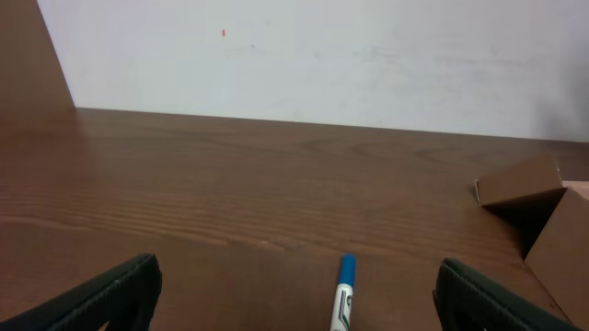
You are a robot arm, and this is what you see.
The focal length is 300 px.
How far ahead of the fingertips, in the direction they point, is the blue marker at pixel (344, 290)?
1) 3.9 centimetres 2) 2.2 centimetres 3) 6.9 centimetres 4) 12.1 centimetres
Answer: 4
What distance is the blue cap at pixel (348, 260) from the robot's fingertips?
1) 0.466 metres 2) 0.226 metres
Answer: 2
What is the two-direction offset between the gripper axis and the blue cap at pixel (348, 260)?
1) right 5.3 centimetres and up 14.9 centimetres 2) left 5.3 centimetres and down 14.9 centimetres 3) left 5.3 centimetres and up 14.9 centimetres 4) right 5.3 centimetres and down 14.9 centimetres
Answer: 4
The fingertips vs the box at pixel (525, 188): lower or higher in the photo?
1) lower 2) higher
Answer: 1
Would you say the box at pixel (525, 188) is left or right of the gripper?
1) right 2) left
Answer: 1
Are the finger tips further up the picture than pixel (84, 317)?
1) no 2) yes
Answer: 2
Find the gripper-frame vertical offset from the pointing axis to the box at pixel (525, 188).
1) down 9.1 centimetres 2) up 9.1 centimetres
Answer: 1
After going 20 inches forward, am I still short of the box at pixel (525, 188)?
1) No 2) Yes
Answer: 1
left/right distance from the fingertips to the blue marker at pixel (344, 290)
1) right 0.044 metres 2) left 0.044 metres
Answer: 1
